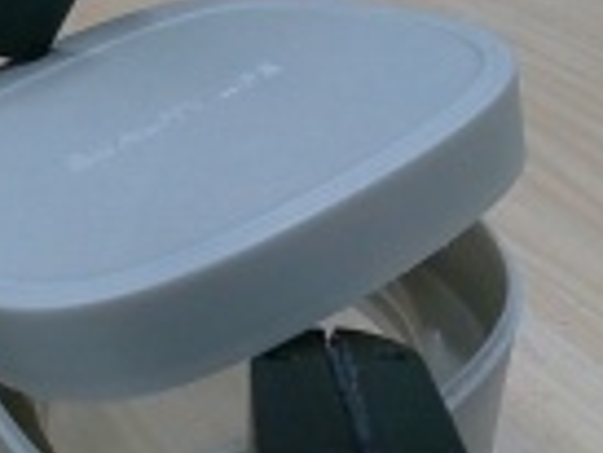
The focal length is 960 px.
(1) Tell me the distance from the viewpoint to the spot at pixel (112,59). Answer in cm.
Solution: 13.6 cm
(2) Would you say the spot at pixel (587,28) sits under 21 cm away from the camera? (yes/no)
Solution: no
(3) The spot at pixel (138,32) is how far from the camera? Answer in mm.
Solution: 142 mm
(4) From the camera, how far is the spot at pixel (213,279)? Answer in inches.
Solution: 3.2 in
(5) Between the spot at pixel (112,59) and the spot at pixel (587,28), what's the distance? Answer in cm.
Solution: 26.1 cm
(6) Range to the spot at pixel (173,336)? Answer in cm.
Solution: 8.2 cm
